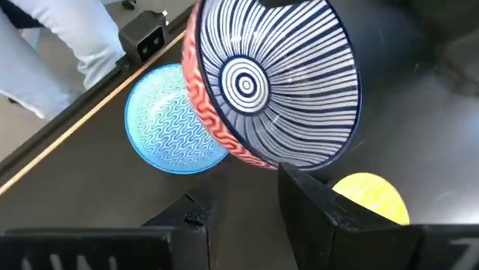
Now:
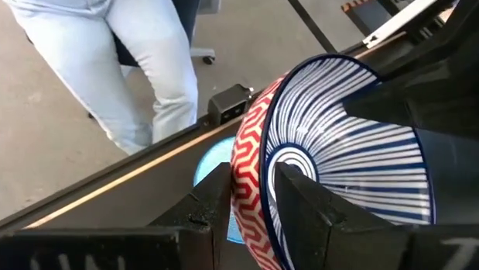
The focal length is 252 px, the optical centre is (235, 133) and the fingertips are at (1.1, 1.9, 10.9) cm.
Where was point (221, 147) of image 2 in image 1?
[147, 83]
